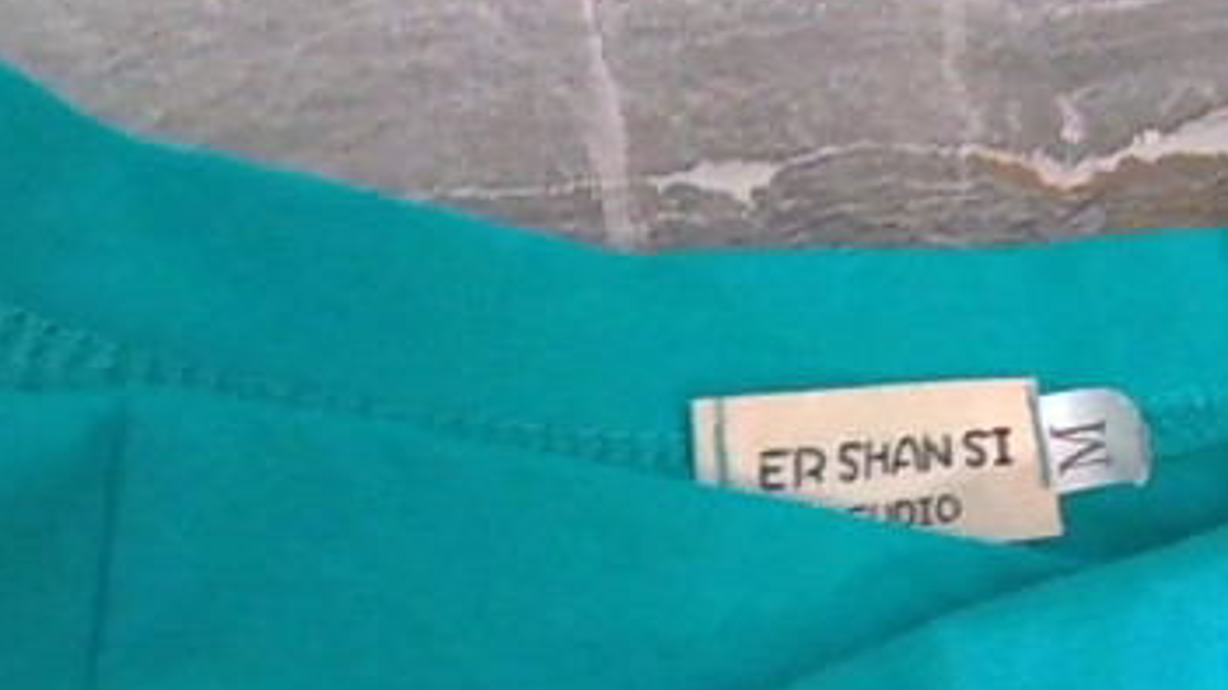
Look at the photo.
Can you estimate how wide the neck label at x=876, y=464 actually is in millimetres? A rough figure will do.
Answer:
14 mm
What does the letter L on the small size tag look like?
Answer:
The tag's letter is M, not L.
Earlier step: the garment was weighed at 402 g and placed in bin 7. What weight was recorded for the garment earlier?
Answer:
402 g
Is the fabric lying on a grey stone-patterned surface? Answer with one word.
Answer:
Yes
What's the distance from my viewpoint to the neck label at x=876, y=464 in millimetres? A rough figure will do.
Answer:
125 mm
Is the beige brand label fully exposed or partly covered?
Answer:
It is partly covered by a fold of the fabric.
